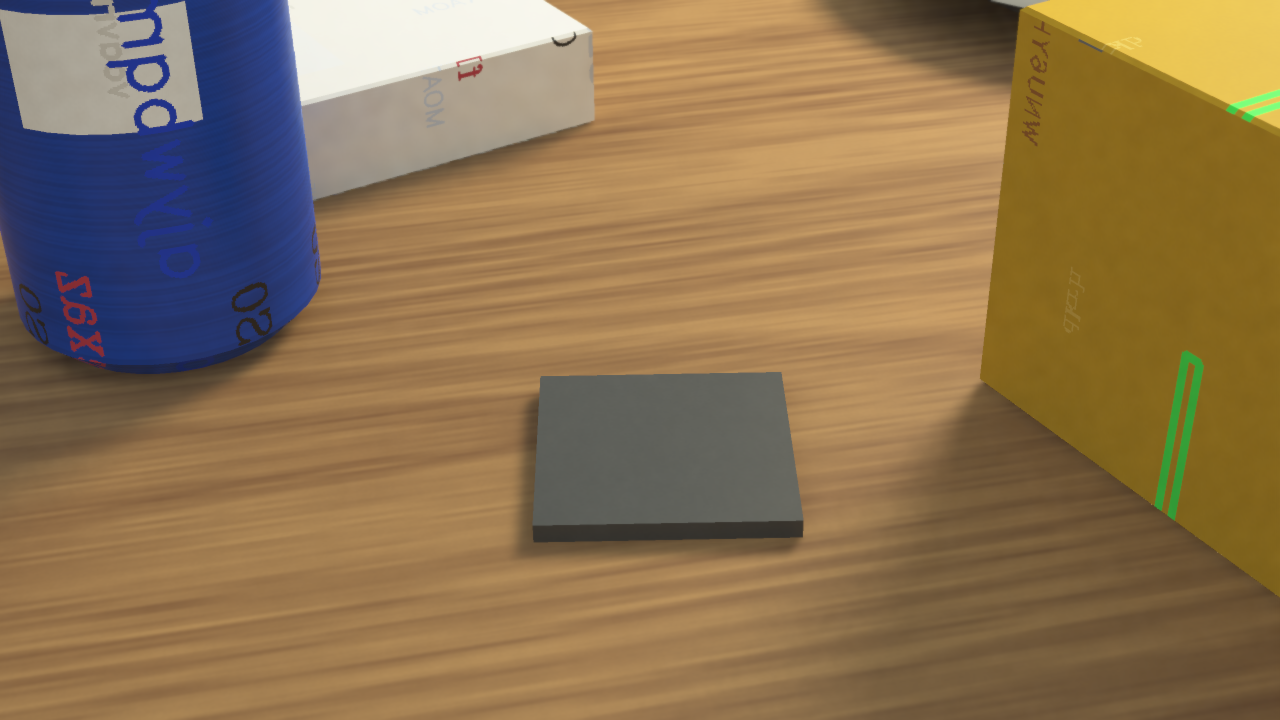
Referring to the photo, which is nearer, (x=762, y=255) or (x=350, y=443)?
(x=350, y=443)

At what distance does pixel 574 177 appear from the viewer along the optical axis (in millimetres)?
437

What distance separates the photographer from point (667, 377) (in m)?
0.357

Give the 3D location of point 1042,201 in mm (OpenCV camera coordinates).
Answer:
(73, -29, 328)

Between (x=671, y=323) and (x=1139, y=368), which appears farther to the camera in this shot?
(x=671, y=323)

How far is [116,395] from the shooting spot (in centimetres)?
36.0

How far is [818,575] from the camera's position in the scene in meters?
0.312

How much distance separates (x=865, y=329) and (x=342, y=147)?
5.23 inches

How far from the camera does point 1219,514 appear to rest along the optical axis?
1.021 ft

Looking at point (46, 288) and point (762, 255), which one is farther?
point (762, 255)

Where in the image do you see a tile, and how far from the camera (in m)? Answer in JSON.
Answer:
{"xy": [664, 458], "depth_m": 0.334}

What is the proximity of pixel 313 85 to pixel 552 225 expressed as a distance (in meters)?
0.065

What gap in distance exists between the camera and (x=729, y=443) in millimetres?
338

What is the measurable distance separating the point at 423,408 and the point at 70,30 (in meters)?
0.096

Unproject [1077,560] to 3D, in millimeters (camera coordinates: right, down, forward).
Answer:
(76, 35, 314)

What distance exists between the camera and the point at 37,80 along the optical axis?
32.7 cm

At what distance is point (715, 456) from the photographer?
0.335 m
